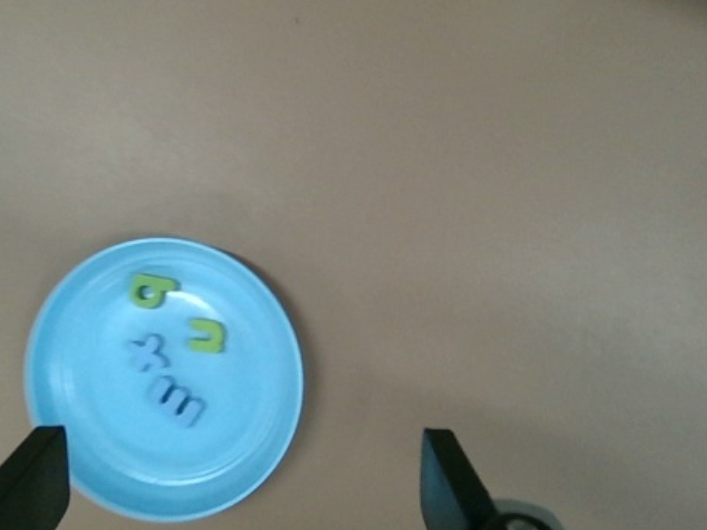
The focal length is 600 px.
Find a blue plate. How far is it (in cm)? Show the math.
Pixel: (164, 353)
Opposite edges: (90, 258), (243, 496)
Size in pixels = sqrt((243 - 90)**2 + (496 - 258)**2) = 283 px
Real size ~ 19.9 cm
Depth = focal length * real size / size in pixels = 600 * 19.9 / 283 = 42.2 cm
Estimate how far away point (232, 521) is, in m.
0.439
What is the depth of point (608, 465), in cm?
41.3
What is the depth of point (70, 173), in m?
0.450
